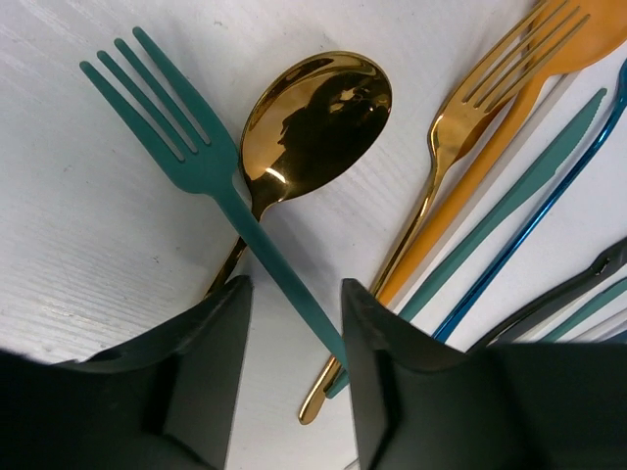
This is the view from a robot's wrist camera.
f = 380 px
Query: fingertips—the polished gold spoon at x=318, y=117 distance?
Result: 6.3 cm
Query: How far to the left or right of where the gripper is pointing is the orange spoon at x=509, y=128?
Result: right: 8.3 cm
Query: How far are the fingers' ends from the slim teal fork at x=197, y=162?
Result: 6.0 cm
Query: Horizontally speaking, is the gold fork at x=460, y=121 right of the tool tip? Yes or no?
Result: yes
